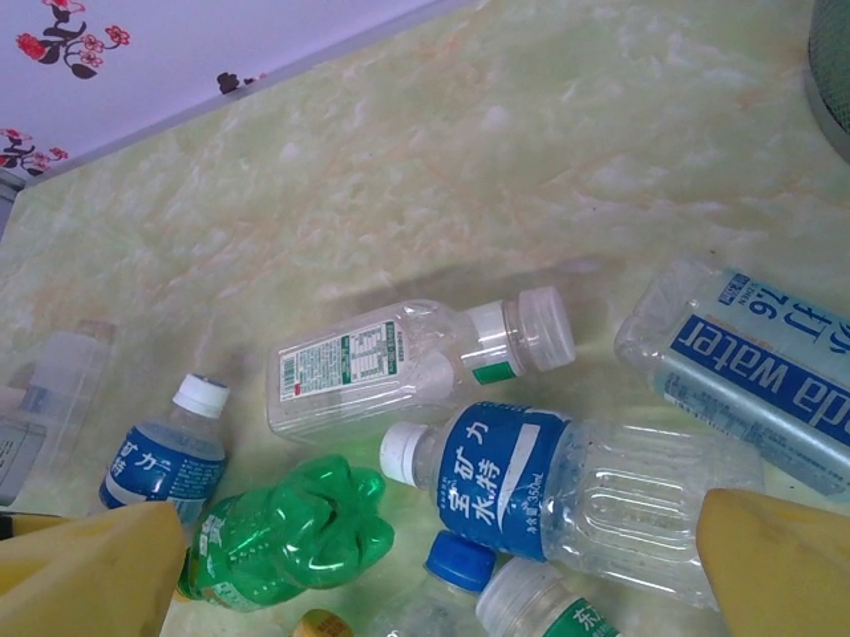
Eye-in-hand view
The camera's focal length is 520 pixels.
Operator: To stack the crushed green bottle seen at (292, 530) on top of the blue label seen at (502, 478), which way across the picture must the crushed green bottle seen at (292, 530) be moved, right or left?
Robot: Right.
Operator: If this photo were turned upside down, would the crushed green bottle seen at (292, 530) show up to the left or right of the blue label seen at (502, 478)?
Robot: Right.
